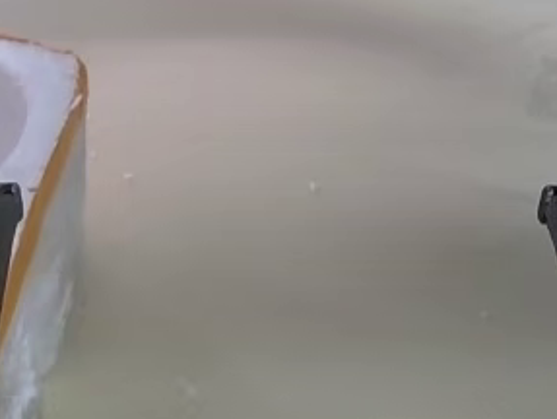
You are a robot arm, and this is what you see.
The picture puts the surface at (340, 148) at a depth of 15 inches.
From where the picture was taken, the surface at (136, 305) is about 12 inches away.
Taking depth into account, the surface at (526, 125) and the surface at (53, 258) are 10 inches apart.
